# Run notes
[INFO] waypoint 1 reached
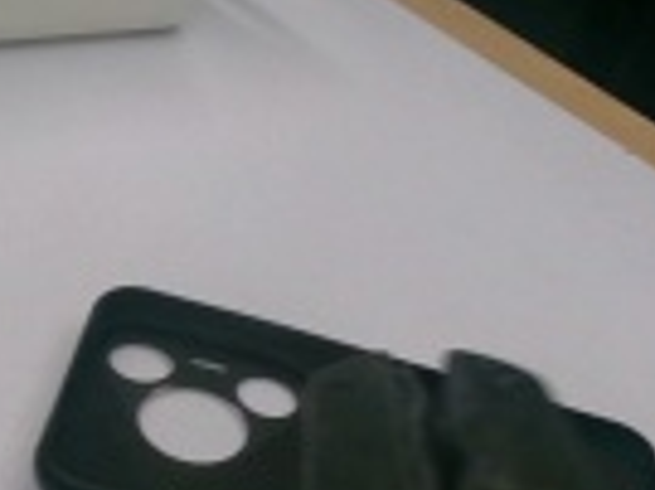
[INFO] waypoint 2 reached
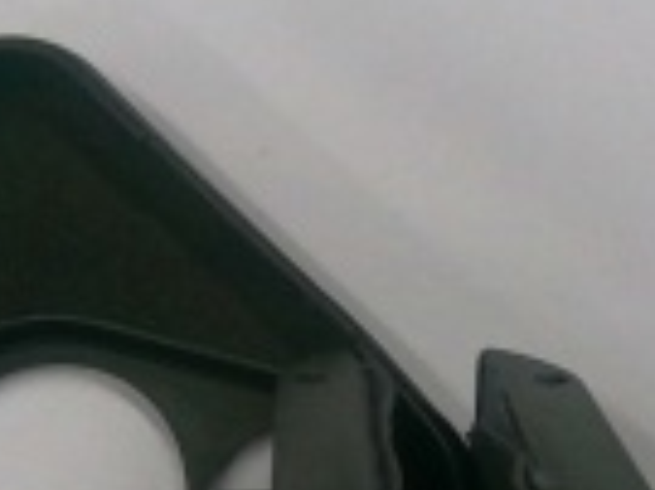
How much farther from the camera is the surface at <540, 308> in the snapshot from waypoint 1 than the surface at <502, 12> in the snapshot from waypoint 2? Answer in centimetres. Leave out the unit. 23.1
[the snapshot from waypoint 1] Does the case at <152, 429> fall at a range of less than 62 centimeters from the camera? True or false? true
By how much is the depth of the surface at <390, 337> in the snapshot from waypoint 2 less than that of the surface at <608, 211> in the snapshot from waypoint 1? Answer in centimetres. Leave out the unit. 32.5
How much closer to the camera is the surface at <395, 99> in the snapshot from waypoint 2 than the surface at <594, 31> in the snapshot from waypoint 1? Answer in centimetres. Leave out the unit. 151.5
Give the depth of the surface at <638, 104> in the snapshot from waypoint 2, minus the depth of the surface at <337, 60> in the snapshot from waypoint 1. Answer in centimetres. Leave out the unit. -35.8
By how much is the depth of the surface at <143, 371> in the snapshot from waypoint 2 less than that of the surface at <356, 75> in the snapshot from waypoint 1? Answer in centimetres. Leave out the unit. 38.4
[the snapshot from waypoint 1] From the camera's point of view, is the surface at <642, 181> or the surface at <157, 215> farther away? surface at <642, 181>
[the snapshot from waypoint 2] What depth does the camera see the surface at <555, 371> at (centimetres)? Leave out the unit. 10.0
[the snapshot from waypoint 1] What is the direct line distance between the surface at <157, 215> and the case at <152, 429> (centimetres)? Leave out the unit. 9.9
